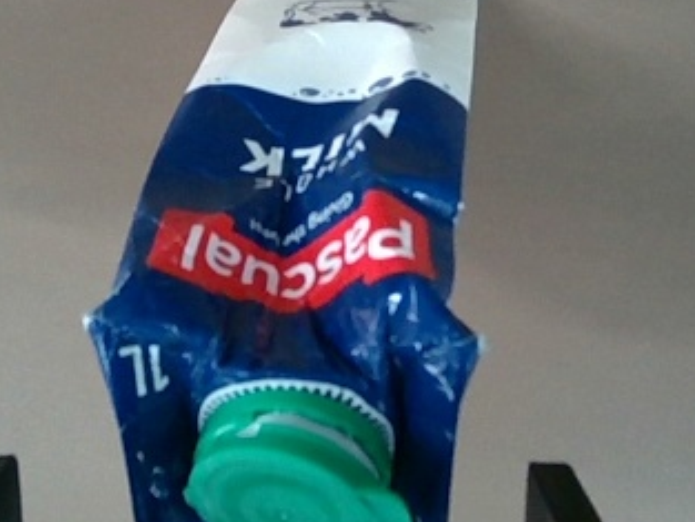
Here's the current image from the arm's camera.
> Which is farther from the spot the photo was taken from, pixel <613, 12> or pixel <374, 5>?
pixel <613, 12>
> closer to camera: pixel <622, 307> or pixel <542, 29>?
pixel <542, 29>
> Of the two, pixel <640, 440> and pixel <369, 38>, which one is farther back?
pixel <640, 440>
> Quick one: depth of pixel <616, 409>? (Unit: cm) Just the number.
37.1
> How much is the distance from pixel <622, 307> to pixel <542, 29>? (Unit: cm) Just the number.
12.0
